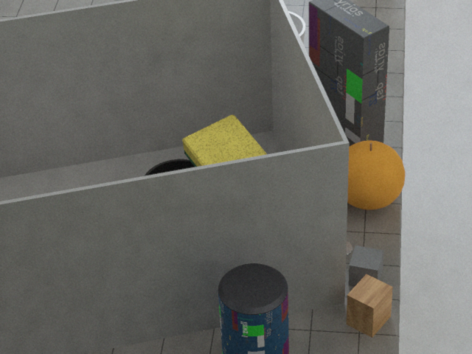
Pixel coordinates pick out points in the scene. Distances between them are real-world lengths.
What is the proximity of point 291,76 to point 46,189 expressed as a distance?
1.072 ft

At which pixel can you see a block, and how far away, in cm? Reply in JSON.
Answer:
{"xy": [369, 305], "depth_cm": 125.2}

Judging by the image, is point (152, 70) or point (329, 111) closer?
point (329, 111)

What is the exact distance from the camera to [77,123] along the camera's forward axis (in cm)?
145.8

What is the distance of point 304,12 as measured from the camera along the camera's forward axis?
1.727m

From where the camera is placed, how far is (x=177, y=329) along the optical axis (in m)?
1.285

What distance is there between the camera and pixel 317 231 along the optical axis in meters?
1.238

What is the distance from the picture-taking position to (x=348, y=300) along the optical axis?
1.268 meters

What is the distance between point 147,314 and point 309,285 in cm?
17.0

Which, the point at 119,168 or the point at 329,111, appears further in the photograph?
the point at 119,168

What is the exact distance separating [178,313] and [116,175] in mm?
267

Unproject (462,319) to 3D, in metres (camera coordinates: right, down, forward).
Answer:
(0.439, 0.276, 2.414)

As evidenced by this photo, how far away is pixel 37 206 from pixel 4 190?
0.344m

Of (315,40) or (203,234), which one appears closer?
(203,234)

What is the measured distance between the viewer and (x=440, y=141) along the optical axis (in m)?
2.817

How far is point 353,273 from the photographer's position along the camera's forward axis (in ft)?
4.334

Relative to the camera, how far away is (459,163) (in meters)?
2.759

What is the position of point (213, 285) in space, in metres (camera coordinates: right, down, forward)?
(-0.023, 0.109, 1.254)
